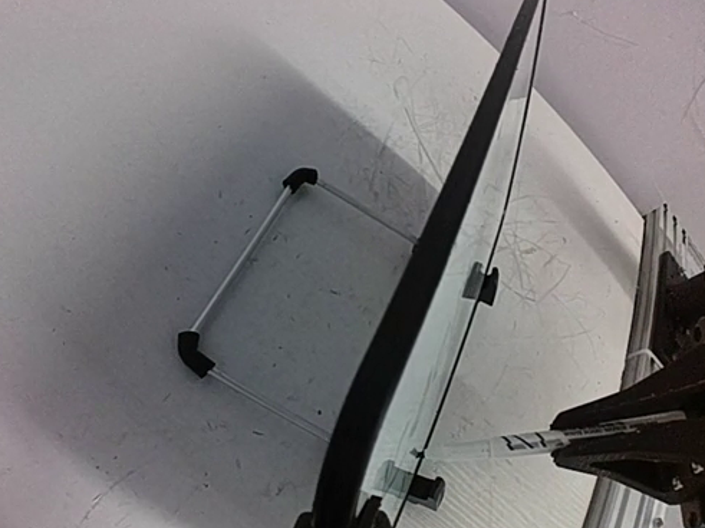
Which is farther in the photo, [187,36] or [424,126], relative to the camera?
[424,126]

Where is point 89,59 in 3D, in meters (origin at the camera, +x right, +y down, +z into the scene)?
(-0.187, -0.148, 0.295)

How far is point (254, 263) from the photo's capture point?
291 mm

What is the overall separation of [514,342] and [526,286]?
61 millimetres

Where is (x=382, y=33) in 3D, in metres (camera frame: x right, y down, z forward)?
(0.033, -0.247, 0.485)

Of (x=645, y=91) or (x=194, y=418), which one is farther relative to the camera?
(x=645, y=91)

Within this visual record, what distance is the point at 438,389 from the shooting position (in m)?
0.32

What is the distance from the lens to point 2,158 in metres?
0.23

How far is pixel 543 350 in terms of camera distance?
1.271ft

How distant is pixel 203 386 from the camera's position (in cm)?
24.3

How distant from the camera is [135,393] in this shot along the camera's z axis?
0.22 metres

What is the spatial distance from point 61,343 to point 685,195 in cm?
75.5

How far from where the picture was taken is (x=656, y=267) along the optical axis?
54.3cm

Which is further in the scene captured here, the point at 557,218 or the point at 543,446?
the point at 557,218

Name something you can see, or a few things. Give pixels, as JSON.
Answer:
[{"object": "marker", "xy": [517, 441]}]

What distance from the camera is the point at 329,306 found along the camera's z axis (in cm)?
30.4

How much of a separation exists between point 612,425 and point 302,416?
0.532 ft

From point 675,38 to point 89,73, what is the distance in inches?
25.57
